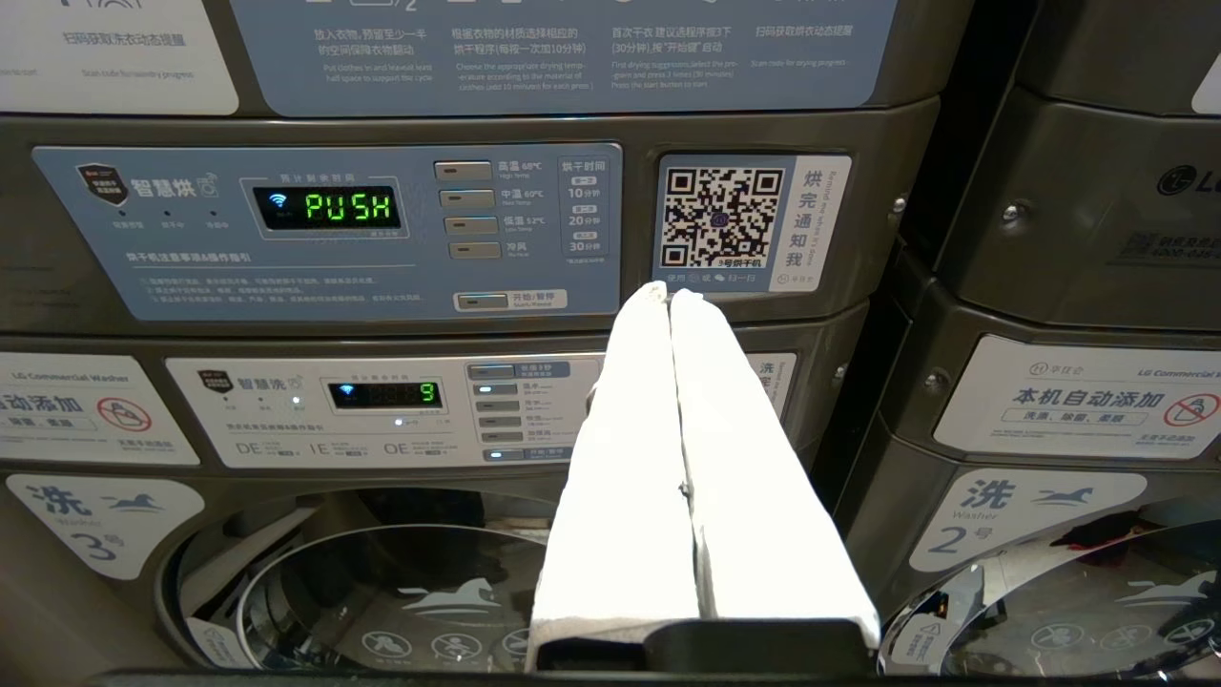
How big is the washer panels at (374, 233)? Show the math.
Actual size ≈ 28.9 cm
Edge pixels: (83, 235), (619, 232)
Apparent size = √((619 - 83)² + (235 - 232)²) = 536 px
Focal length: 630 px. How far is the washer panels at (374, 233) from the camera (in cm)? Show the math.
Depth = focal length × actual size / apparent size = 630 × 28.9 / 536 = 34.0 cm
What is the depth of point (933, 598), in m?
0.62
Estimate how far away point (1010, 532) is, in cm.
53.5
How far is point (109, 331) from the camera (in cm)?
37.9
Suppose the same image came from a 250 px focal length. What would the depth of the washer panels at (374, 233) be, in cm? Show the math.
Depth = focal length × actual size / apparent size = 250 × 28.9 / 536 = 13.5 cm
